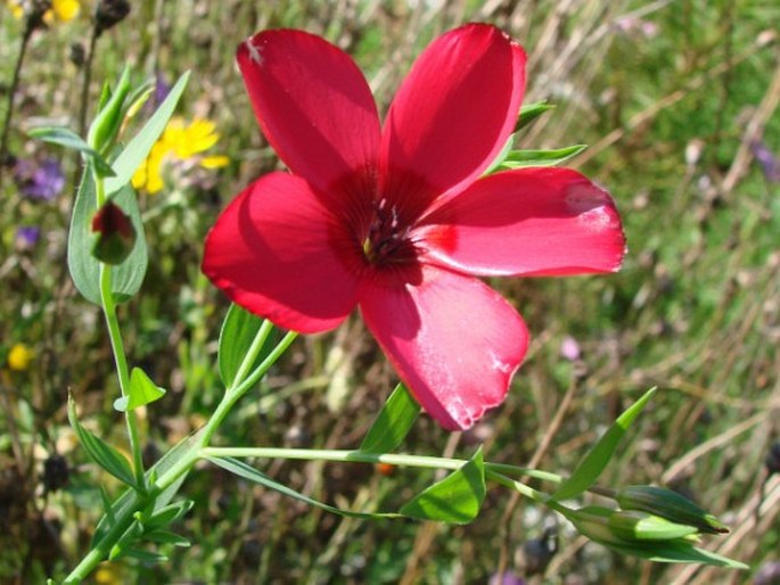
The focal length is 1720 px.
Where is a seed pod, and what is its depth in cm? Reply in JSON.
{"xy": [668, 507], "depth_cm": 16.5}
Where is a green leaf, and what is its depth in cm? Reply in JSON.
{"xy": [284, 488], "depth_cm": 16.0}
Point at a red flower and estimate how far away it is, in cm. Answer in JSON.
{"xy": [404, 212], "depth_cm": 18.1}
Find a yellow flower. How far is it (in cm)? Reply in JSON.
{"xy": [179, 150], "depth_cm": 28.0}
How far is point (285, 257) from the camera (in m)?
0.159
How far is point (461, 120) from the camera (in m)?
0.173
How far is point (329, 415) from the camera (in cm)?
29.7
